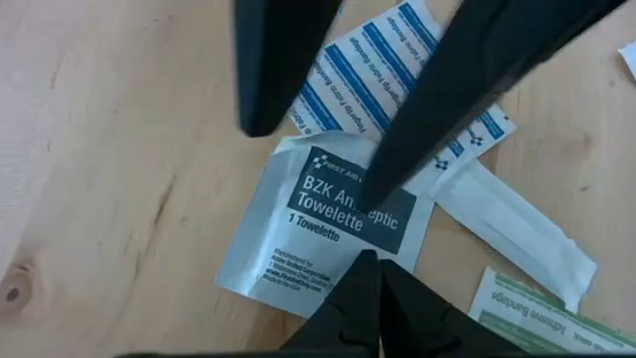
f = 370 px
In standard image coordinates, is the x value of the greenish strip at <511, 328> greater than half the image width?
yes
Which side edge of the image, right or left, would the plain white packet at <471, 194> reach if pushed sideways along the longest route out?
left
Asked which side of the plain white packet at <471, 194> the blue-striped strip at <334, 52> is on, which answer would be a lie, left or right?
right
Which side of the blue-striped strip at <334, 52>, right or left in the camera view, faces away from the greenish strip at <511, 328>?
left
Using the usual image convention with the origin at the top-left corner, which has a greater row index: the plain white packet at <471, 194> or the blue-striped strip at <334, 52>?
the plain white packet
